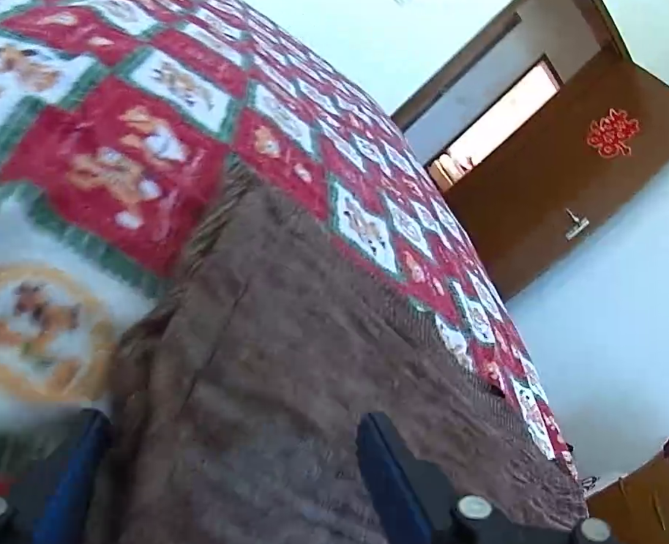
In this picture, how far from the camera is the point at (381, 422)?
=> 11.4cm
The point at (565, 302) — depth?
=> 201.1cm
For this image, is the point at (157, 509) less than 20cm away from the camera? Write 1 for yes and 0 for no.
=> 1
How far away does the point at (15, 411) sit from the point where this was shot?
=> 8.3cm
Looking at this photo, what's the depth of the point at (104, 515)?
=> 8.6cm
